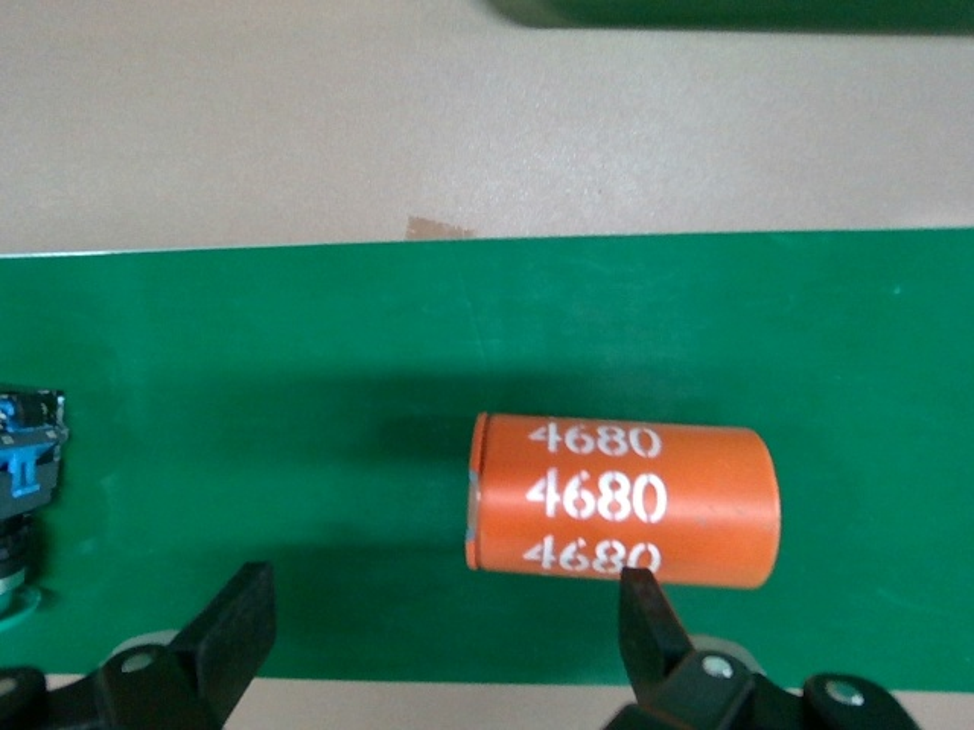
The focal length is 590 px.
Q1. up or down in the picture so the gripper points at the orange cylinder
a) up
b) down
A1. a) up

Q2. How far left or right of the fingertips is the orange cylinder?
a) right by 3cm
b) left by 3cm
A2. a) right by 3cm

